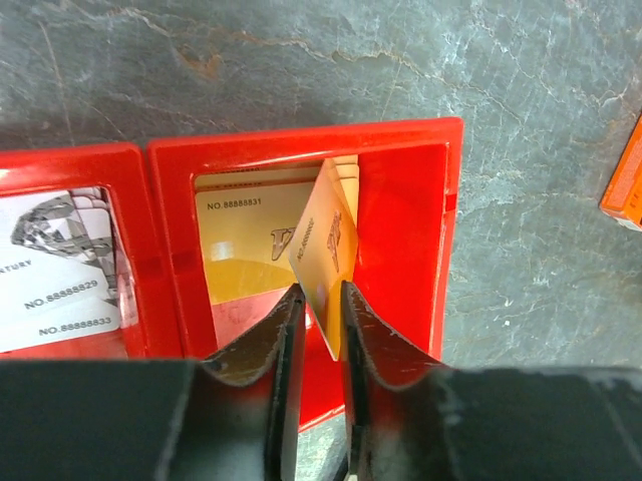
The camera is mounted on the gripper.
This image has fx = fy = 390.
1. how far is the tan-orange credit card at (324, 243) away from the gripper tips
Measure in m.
0.021 m
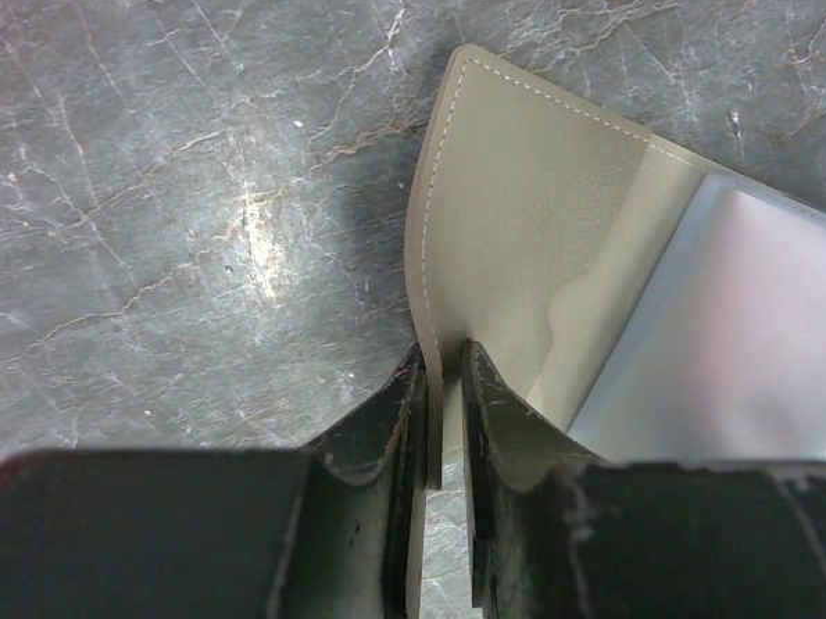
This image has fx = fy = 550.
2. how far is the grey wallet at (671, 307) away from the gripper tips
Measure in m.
0.069 m
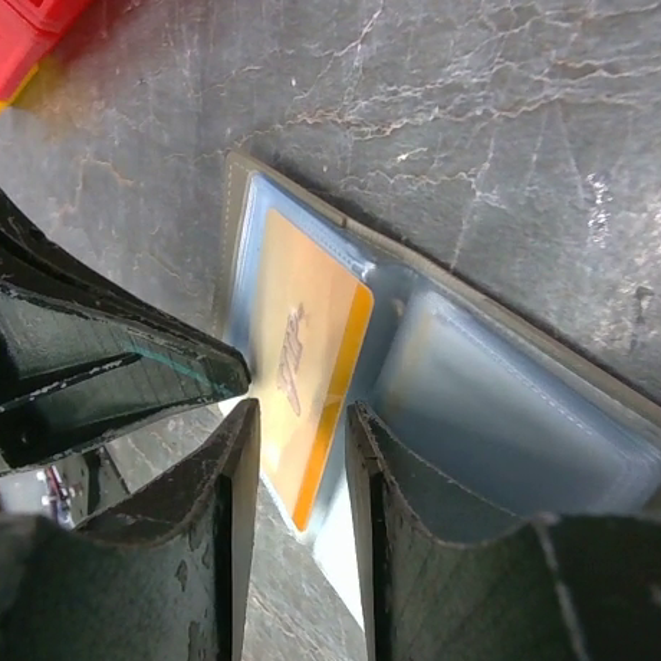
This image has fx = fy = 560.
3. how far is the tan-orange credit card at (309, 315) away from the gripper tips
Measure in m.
0.027 m
